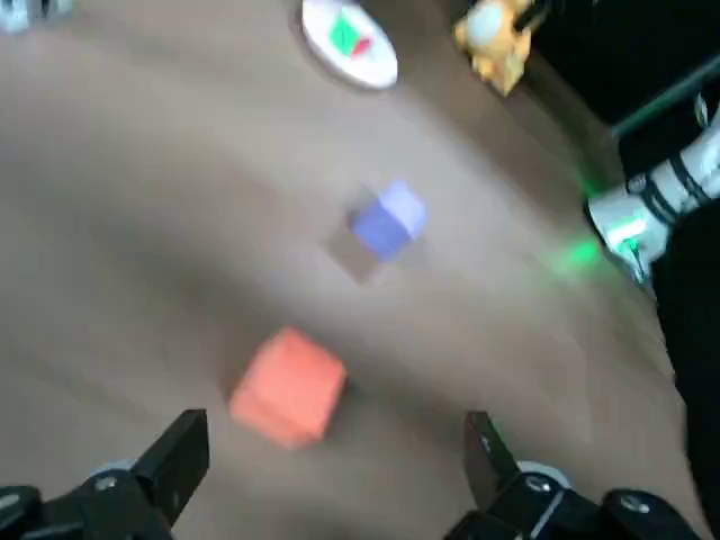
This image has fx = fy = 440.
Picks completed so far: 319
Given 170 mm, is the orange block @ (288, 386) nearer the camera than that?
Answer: No
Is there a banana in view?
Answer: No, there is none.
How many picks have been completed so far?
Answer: 319 picks
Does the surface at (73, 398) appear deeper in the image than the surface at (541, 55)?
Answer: No
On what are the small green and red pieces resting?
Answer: The small green and red pieces are resting on a white oval dish.
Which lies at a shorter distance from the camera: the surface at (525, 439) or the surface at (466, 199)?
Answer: surface at (525, 439)
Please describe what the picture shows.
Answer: The picture shows a slightly blurred view past two black gripper fingers of an orange block and a purple block on a brownish surface, with a white dish, a yellow-orange toy and a white device with a green light nearby.
